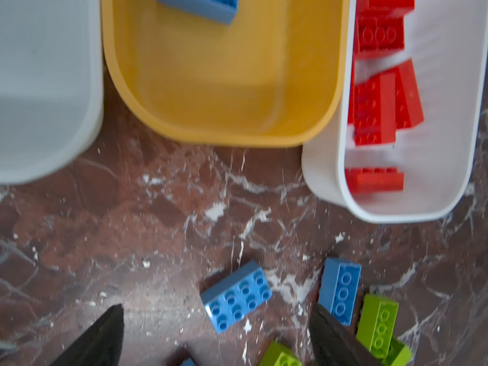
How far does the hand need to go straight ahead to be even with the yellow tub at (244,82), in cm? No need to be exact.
17 cm forward.
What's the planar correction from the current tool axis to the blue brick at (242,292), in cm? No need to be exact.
The sideways and vertical offset from the gripper's axis to the blue brick at (242,292) is 3 cm right and 8 cm down.
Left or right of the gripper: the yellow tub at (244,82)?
Right, that's it.
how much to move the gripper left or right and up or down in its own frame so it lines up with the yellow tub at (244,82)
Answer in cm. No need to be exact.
The gripper should go 3 cm right and 8 cm up.
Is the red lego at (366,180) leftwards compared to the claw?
no
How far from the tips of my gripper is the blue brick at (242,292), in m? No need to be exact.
Approximately 0.12 m.
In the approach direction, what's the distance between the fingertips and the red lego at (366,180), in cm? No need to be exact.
Around 14 cm to go.
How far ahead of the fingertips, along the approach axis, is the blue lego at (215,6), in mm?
Approximately 156 mm.
